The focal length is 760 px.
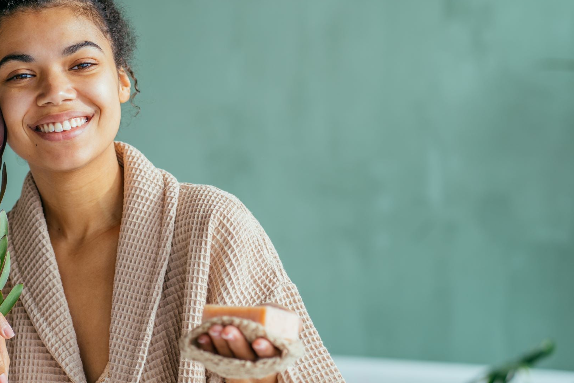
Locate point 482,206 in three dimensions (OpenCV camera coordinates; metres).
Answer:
(0.79, 0.06, 3.16)

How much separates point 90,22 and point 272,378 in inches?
22.9

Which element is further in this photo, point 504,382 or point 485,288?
point 485,288

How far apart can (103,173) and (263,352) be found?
523 mm

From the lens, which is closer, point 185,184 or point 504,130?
point 185,184

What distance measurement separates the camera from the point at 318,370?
3.45ft

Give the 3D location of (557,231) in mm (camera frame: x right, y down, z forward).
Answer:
(1077, 160, 3122)

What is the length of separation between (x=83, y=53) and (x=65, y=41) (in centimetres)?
3

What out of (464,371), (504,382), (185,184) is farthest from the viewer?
(464,371)

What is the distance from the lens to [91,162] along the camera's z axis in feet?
3.78

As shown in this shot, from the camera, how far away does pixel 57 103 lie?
1.04 metres

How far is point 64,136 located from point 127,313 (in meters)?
0.27

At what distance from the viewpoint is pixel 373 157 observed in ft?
10.4

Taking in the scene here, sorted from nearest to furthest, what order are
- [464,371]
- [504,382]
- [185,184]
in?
1. [185,184]
2. [504,382]
3. [464,371]

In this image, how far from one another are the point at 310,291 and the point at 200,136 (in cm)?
82

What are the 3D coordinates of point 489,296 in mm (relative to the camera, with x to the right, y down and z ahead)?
(832, 432, 3211)

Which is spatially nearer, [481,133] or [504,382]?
[504,382]

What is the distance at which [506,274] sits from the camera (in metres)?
3.18

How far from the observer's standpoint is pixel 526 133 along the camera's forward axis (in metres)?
3.09

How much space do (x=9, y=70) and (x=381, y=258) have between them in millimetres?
2363

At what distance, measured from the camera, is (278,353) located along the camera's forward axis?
2.60ft

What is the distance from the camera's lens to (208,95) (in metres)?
3.23

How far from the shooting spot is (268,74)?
3186 mm
